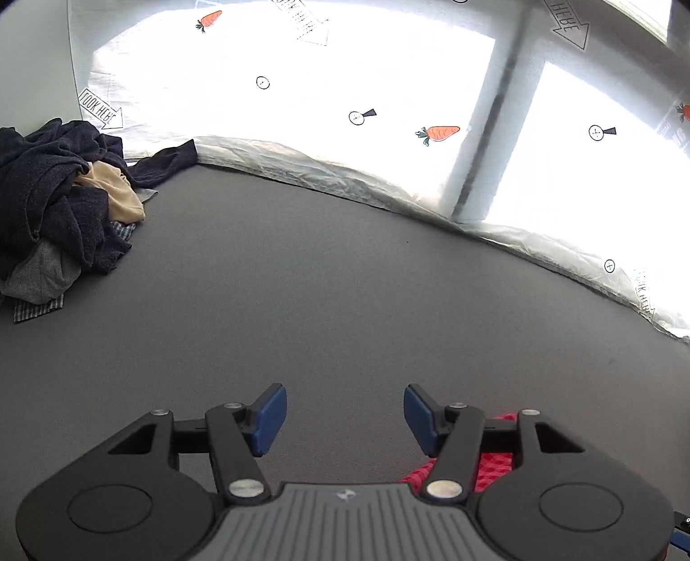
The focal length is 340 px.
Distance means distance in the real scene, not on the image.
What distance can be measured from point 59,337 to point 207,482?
0.28 metres

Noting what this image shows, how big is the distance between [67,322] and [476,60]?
682mm

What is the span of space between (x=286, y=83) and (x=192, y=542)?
25.18 inches

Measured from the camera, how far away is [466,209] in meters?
0.57

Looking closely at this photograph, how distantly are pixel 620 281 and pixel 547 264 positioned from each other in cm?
20.5

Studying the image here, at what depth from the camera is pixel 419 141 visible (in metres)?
0.54

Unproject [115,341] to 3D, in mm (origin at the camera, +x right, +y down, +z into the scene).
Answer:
(-269, 64, 321)

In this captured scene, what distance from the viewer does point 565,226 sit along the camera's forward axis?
52.8cm

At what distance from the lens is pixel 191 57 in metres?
0.52

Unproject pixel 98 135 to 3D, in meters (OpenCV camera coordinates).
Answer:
(-0.492, -0.306, 0.493)

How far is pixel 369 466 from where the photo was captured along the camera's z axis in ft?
0.90

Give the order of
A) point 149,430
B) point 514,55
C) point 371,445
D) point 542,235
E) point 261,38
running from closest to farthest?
point 149,430 < point 371,445 < point 514,55 < point 261,38 < point 542,235

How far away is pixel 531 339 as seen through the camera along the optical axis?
0.43 m

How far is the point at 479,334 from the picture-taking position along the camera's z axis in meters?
0.42

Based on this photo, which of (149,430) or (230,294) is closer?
(149,430)

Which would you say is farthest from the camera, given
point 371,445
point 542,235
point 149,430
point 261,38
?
point 542,235

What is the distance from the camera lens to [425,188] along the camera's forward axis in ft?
1.93

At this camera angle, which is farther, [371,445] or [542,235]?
[542,235]

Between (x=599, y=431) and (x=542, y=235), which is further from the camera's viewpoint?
(x=542, y=235)

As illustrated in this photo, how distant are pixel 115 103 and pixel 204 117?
9.07 inches

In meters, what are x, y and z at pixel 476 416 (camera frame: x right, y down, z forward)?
(0.040, 0.041, 0.091)

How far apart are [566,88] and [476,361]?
0.44 m

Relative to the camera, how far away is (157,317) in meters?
0.36
